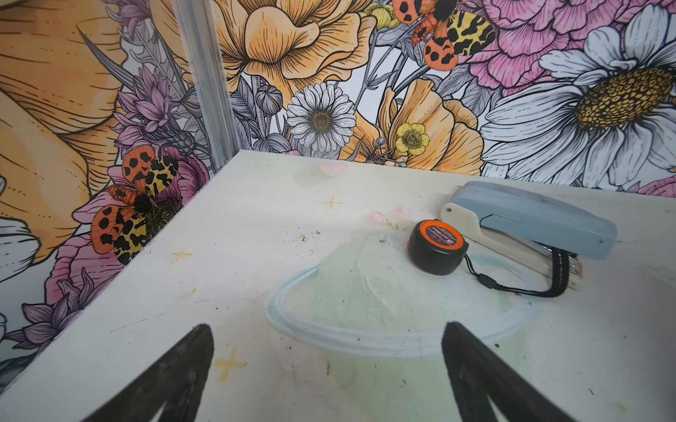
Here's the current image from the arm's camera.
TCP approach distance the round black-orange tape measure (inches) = 5
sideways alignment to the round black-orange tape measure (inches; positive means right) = +4
